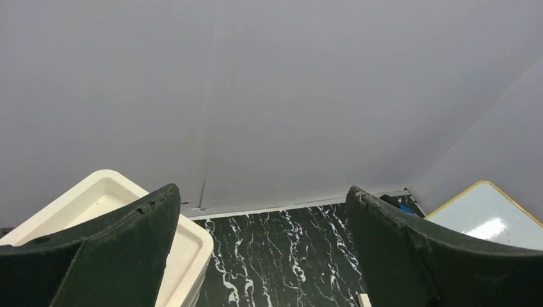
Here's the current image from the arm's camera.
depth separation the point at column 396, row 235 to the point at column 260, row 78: 407 mm
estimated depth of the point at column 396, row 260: 97 mm
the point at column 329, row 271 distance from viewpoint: 687 mm
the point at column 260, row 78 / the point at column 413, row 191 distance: 809 mm
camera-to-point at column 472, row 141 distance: 849 mm
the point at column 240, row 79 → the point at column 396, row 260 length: 442 mm
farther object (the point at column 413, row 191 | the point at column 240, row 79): the point at column 413, row 191
